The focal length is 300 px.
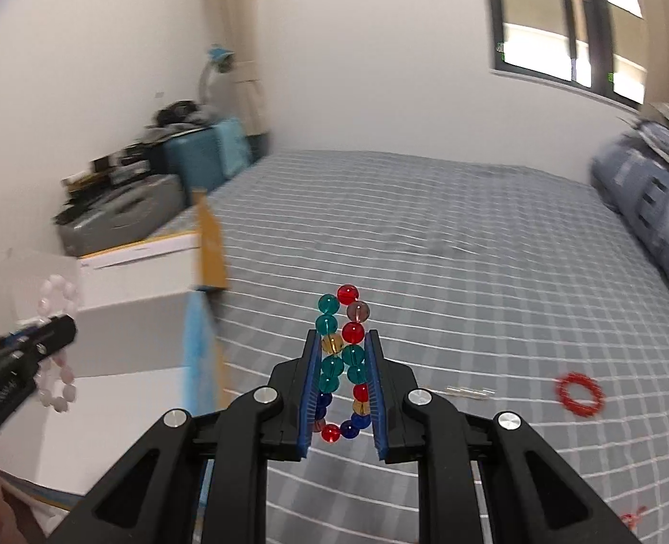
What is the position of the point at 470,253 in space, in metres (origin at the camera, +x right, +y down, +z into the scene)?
(0.290, -0.038, 0.581)

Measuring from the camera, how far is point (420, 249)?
60.6 centimetres

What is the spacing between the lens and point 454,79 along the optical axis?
0.85 metres

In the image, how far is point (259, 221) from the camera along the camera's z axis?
76.6 centimetres

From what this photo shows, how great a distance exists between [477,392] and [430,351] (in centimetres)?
8.8

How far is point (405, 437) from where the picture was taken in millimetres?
67

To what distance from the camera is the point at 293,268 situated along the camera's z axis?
22.35 inches

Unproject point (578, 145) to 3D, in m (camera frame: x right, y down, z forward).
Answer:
(0.936, -0.486, 0.761)

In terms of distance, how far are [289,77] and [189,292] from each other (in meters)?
1.13

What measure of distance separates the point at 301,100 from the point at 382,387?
1.27 m

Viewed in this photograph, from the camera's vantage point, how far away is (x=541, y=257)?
0.55 meters

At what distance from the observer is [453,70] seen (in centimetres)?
83.0

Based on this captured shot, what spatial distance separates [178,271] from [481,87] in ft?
3.66

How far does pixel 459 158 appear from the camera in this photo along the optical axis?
39.48 inches

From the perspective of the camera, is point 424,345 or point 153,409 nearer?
point 153,409

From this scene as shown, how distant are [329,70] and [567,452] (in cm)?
130.8

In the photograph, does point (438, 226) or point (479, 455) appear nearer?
point (479, 455)

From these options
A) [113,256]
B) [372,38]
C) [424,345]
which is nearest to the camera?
[424,345]

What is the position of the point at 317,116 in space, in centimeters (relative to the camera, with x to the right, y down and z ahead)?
(-7.7, -64.9, 111.6)

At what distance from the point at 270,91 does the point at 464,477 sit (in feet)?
4.57

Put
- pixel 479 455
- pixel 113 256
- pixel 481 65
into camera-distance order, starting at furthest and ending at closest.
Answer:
pixel 481 65 > pixel 113 256 > pixel 479 455

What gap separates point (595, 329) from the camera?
13.51 inches

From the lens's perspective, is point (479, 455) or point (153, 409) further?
point (153, 409)
